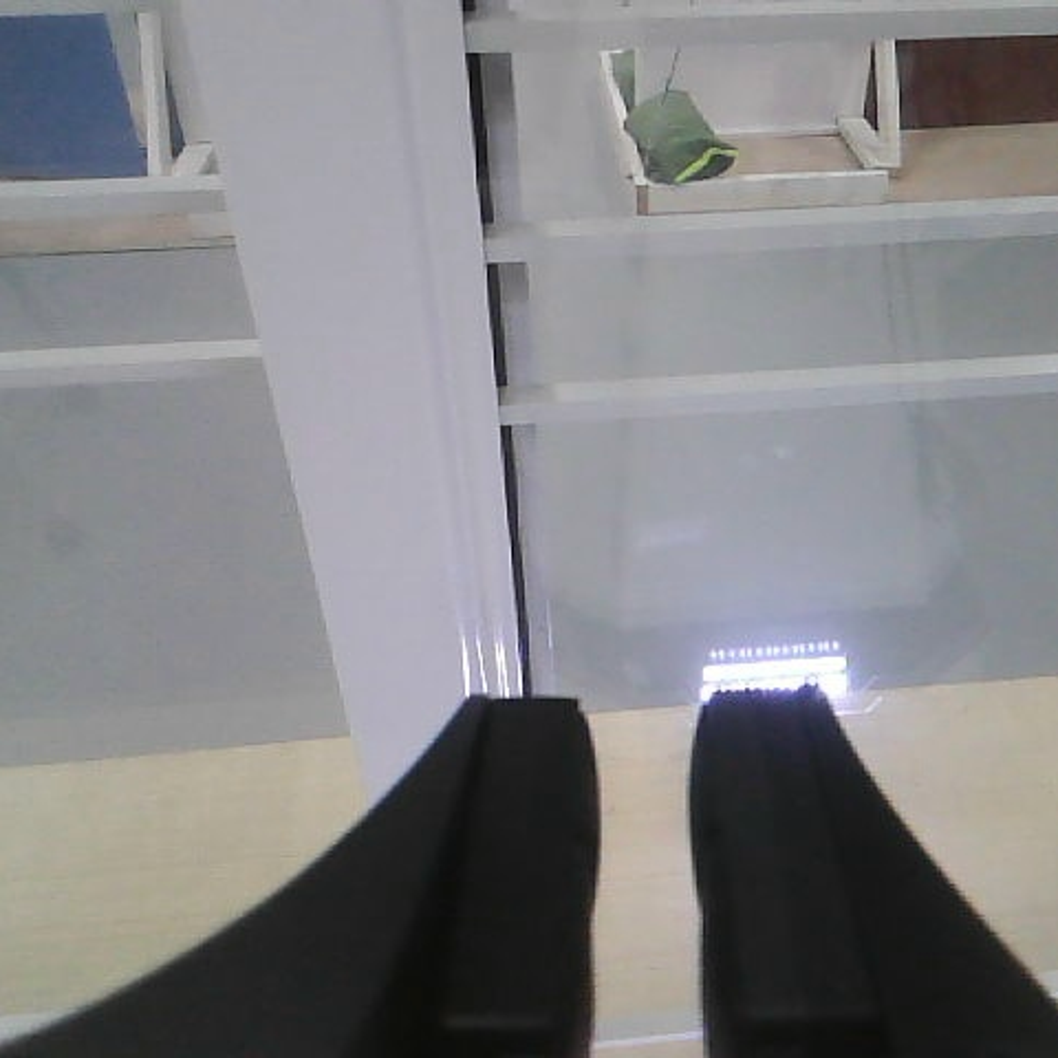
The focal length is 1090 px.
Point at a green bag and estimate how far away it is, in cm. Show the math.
Location: (679, 148)
Edge pixels: (659, 96), (701, 179)
Size in the image = sqrt((701 - 659)^2 + (179 - 96)^2) = 93 px
Real size ≈ 3.1 cm
Distance = focal length * real size / size in the image = 1090 * 3.1 / 93 = 36.3 cm
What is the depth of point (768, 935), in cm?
7.6
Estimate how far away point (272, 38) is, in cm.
31.8
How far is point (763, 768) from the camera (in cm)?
9.4
